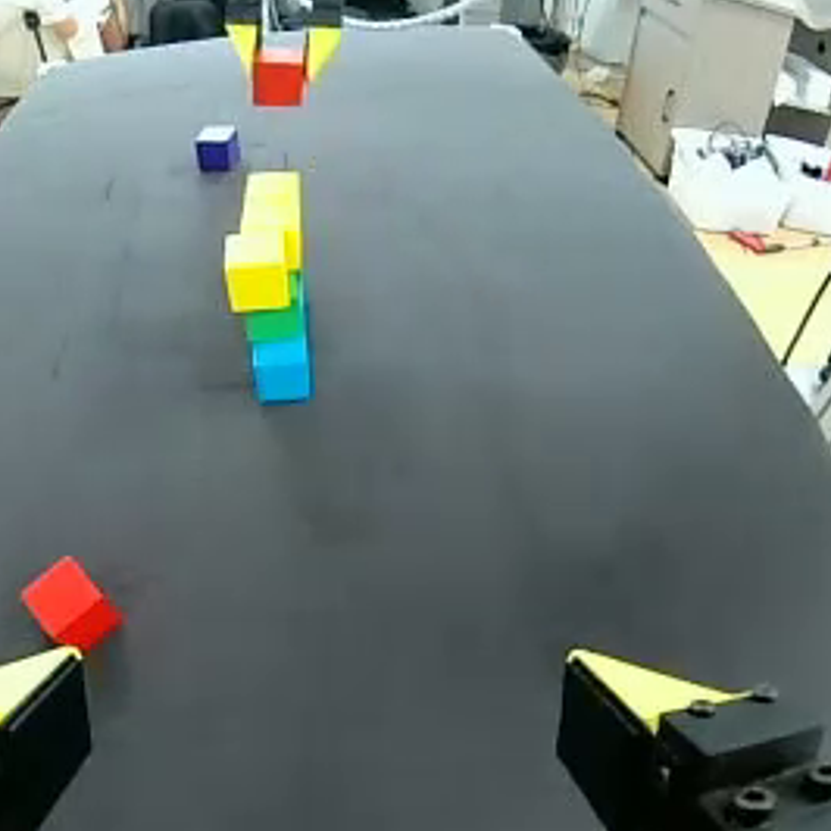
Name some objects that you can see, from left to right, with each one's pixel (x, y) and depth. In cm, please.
1. purple cube: [217, 148], 53.8 cm
2. yellow cube: [257, 276], 32.6 cm
3. blue cube: [282, 367], 36.3 cm
4. green cube: [285, 323], 35.2 cm
5. white storage box: [710, 192], 171.7 cm

